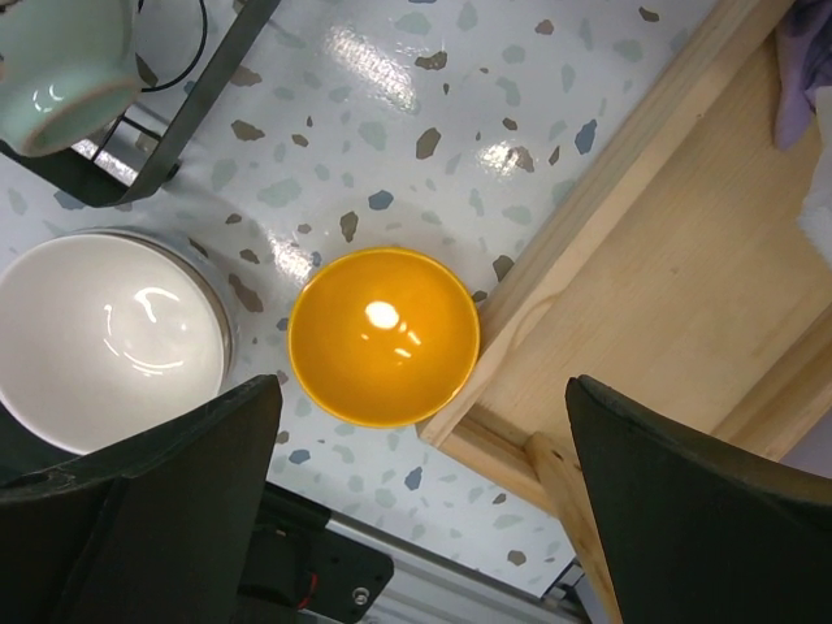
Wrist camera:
Q: For the yellow bowl near (385, 324), the stationary target, which direction must the plain white bowl near (113, 334) be moved horizontally in the image?
A: right
Q: Which way, right or left, should the wooden tray near (674, 285) be shifted to be centred horizontally in the image?
A: left
Q: Is the width of the yellow bowl near (385, 324) under 21 centimetres? Yes or no?
A: yes
